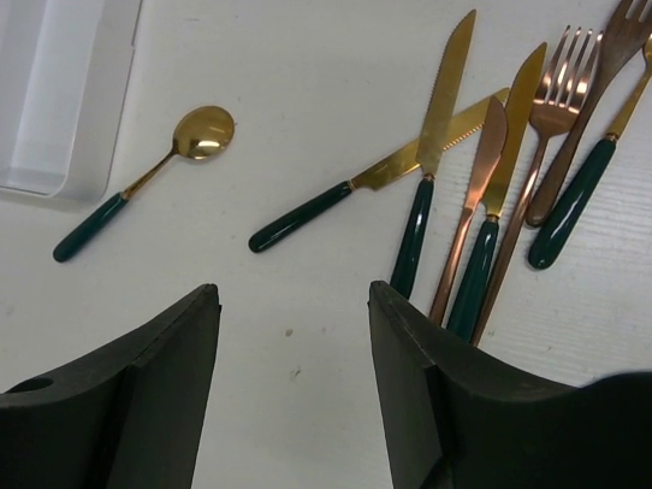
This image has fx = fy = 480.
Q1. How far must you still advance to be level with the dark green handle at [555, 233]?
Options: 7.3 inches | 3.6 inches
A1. 3.6 inches

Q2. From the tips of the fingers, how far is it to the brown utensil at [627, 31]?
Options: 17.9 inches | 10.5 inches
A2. 10.5 inches

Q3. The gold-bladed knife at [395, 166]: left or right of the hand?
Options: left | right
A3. right

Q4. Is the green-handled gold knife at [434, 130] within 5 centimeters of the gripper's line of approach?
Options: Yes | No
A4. No

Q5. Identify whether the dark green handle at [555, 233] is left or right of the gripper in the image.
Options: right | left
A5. right

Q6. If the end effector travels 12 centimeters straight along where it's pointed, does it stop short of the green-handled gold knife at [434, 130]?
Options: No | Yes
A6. Yes

